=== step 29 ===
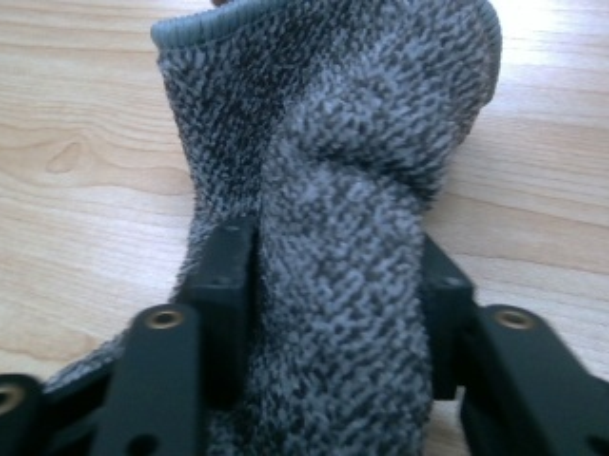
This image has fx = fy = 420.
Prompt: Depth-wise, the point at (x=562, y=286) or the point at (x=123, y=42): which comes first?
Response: The point at (x=562, y=286)

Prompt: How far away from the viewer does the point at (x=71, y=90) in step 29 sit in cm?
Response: 16.6 cm

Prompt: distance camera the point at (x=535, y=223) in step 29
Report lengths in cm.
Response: 11.8 cm

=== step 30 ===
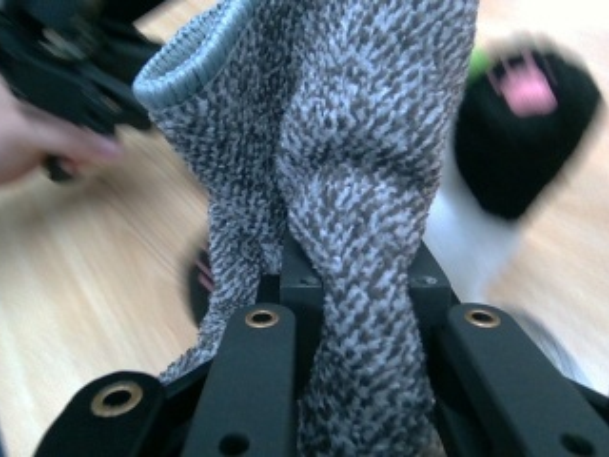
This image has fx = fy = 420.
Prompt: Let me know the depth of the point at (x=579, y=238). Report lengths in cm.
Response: 22.7 cm

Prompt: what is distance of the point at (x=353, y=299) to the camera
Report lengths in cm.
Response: 7.4 cm

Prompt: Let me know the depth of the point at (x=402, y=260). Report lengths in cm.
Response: 7.8 cm

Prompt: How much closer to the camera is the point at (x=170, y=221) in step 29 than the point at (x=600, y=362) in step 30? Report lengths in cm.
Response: 6.1 cm

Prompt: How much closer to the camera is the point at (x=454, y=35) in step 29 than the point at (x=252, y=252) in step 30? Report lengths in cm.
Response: 3.1 cm

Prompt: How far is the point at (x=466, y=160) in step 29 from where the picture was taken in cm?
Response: 12.9 cm

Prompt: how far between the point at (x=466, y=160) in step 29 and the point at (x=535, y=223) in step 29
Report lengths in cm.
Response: 2.6 cm

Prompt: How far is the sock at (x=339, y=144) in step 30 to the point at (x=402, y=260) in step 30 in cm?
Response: 2.6 cm

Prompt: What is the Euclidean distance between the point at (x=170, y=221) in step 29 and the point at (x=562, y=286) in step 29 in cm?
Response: 11.4 cm

